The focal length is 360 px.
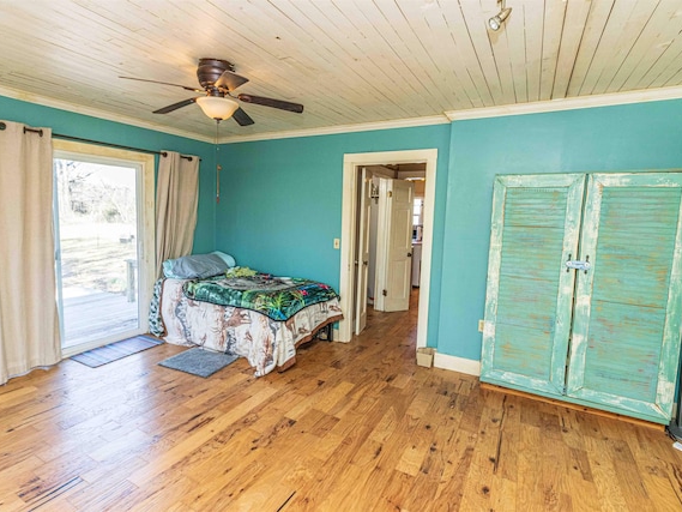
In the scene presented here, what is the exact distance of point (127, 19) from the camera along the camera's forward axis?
1904mm

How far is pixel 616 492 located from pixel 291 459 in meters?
1.82

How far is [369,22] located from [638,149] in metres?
2.31

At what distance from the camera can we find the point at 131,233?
4.23 metres

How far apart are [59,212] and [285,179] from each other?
233cm

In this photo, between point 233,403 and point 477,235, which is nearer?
point 233,403

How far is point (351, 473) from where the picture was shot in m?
2.11

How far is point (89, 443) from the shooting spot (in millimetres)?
2311

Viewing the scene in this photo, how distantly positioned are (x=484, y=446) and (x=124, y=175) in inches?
171

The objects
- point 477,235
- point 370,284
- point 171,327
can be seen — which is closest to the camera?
point 477,235

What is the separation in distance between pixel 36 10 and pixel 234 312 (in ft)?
8.55

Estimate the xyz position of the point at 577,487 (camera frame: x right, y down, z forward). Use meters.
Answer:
(1.31, 1.29, 2.02)

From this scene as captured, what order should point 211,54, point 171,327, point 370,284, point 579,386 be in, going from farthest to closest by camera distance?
point 370,284
point 171,327
point 579,386
point 211,54

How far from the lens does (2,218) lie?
3024 mm

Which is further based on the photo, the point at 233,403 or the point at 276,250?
the point at 276,250

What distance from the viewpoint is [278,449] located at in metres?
2.31

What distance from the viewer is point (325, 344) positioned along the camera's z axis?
4274 millimetres

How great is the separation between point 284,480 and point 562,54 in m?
2.94

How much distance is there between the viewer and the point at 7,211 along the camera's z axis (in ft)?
9.97

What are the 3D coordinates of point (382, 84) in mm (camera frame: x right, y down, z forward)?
(314, -1284, 2730)

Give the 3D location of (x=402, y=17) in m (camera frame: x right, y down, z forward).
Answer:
(0.30, -1.19, 1.82)

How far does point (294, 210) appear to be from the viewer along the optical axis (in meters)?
4.53

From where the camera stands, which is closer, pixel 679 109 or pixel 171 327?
pixel 679 109
